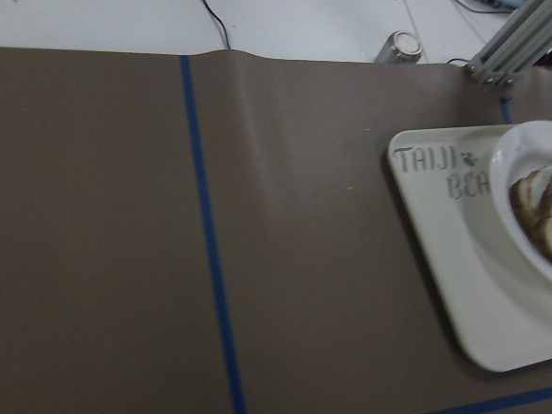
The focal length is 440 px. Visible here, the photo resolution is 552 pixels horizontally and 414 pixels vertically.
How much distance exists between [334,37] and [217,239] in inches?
16.81

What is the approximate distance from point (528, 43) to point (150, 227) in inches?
18.63

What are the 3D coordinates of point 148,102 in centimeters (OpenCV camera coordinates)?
(-12.9, -10.6, 44.6)

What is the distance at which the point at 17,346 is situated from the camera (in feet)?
1.107

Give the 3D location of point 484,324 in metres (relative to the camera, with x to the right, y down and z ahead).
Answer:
(0.207, 0.116, 0.438)

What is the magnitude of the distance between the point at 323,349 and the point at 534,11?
0.424 metres

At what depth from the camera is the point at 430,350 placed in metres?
0.414

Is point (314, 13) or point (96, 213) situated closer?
point (96, 213)

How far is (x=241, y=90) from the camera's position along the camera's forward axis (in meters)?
0.477

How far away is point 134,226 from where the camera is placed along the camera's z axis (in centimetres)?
39.4

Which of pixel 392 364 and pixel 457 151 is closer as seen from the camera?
pixel 392 364

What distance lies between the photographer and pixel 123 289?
0.372 m

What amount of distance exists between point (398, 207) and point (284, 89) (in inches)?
7.08

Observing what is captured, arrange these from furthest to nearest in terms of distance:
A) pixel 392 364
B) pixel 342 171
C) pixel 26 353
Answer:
pixel 342 171 > pixel 392 364 > pixel 26 353

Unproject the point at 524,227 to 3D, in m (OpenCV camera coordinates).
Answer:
(0.276, 0.023, 0.491)

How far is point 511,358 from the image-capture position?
428 mm

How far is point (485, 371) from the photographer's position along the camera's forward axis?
419 millimetres

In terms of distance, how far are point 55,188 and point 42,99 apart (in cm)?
9.5

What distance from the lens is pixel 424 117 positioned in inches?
20.69

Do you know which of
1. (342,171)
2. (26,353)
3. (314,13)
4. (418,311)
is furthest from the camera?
(314,13)

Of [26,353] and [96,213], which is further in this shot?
[96,213]

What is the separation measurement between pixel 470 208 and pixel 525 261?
3.18 inches

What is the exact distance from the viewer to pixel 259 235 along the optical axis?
0.419 metres
